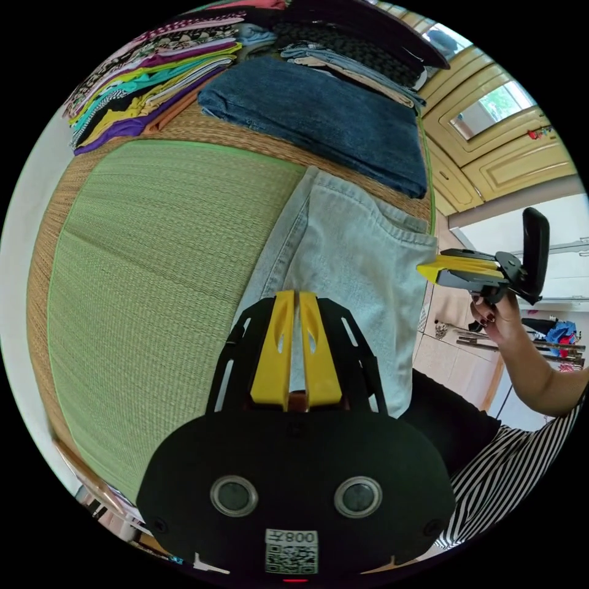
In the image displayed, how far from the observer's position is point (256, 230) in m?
0.18

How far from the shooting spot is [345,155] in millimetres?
186

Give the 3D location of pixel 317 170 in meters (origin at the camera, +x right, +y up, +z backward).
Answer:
(0.025, 0.169, -0.186)

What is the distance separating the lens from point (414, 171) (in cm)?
18.7

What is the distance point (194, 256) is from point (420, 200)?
0.36 m

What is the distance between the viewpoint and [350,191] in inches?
7.60

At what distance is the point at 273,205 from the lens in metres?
0.18

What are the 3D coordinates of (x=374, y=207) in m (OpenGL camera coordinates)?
(0.104, 0.126, -0.201)

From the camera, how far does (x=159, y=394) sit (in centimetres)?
16.3

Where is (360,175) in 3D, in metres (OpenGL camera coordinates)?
(0.091, 0.183, -0.204)

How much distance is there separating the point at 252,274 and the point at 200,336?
0.09 metres

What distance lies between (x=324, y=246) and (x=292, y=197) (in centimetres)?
7.3

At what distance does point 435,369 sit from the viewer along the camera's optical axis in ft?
3.30

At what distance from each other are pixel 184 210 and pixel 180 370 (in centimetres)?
19.2

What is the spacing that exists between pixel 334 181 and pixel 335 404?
0.774 feet

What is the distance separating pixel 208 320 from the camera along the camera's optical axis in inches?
6.89

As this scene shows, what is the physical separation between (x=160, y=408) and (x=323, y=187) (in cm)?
36.6

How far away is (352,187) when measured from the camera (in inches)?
7.61
